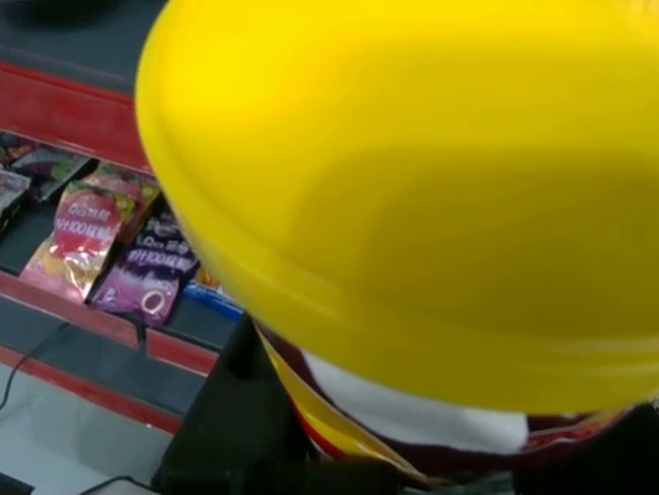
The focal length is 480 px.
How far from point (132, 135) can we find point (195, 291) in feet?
1.32

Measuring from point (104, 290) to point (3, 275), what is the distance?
16.2cm

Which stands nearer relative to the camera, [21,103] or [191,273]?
[21,103]

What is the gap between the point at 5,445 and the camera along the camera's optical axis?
1068 mm

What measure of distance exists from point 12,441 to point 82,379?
0.23 m

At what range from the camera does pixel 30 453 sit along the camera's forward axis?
41.61 inches

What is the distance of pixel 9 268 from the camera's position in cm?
71.5

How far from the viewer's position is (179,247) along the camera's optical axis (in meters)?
0.70

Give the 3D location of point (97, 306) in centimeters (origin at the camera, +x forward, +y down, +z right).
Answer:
(66.9, 8.0, -31.2)

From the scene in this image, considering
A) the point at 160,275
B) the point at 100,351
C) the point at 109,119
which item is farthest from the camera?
the point at 100,351

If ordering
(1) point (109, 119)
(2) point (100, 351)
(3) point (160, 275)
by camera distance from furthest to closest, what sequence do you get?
(2) point (100, 351)
(3) point (160, 275)
(1) point (109, 119)

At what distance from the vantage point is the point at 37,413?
1.10m

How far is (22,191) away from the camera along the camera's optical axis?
747 mm

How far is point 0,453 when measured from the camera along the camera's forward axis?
1061 millimetres

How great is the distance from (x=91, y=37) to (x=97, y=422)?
1001 millimetres

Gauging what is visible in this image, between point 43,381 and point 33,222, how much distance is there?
0.51 meters

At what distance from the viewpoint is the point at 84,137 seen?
280 millimetres

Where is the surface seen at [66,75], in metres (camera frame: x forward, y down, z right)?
(0.277, -0.095, -0.145)

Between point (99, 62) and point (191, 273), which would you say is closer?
point (99, 62)

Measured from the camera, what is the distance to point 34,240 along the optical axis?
2.421 feet

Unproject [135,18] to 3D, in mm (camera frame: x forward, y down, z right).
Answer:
(308, -142, -120)

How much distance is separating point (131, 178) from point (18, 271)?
0.20m

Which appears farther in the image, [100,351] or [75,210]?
[100,351]
